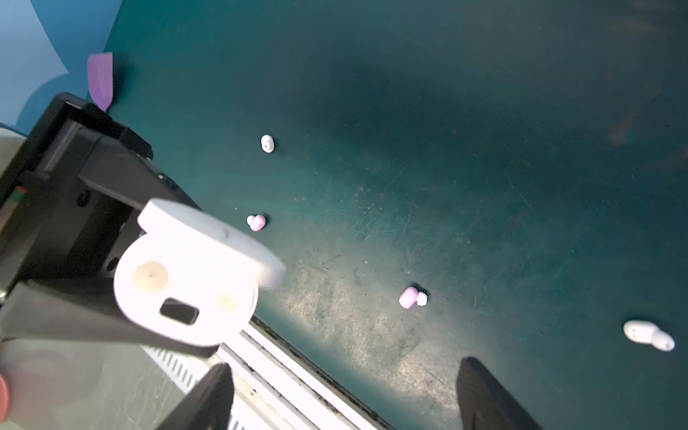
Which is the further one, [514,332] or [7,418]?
[7,418]

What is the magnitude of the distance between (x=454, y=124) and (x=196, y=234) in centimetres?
28.7

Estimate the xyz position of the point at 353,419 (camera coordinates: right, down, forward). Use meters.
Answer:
(0.010, 0.203, 0.336)

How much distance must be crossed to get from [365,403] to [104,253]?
0.940 ft

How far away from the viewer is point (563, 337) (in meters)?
0.28

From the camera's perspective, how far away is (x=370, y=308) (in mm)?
340

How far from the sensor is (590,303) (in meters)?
0.27

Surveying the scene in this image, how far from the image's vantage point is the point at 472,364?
0.306 feet

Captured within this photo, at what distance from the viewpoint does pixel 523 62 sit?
0.997 ft

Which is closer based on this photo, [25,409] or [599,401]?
[599,401]

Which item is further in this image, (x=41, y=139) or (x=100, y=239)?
(x=100, y=239)

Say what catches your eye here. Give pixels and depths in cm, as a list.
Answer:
- single pale bud [267, 144]: 39.2 cm
- case [184, 283]: 12.2 cm

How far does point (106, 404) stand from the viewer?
469 mm

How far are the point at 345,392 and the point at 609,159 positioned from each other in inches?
13.22

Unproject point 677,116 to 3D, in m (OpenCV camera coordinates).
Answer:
(0.279, -0.077, 0.260)

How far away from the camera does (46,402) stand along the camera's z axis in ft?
1.70

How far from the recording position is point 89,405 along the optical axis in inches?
18.97

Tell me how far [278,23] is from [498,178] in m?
0.34
